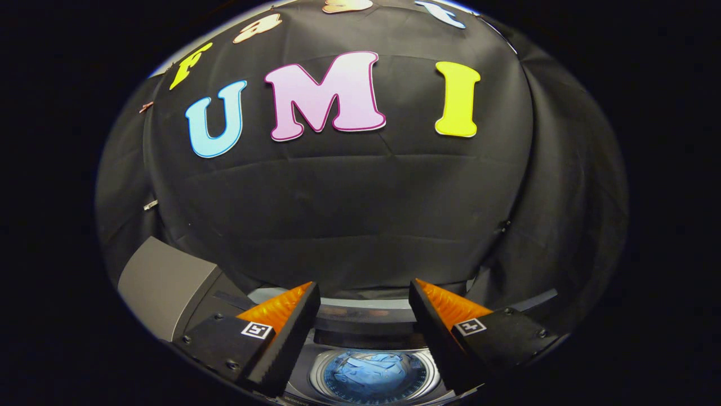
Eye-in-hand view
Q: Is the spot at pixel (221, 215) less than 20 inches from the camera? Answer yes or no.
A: no
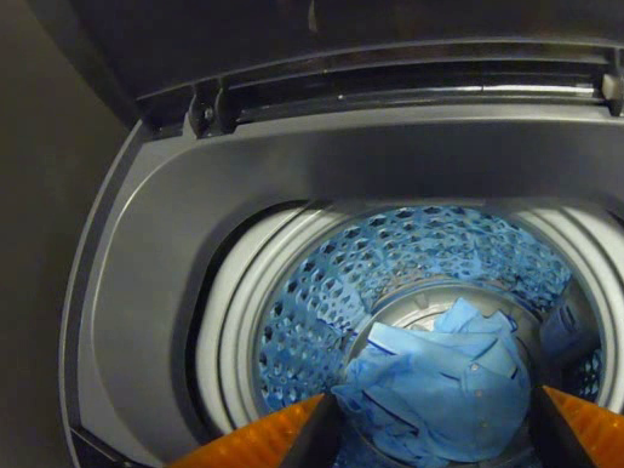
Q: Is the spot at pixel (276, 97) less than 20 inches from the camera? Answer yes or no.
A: yes
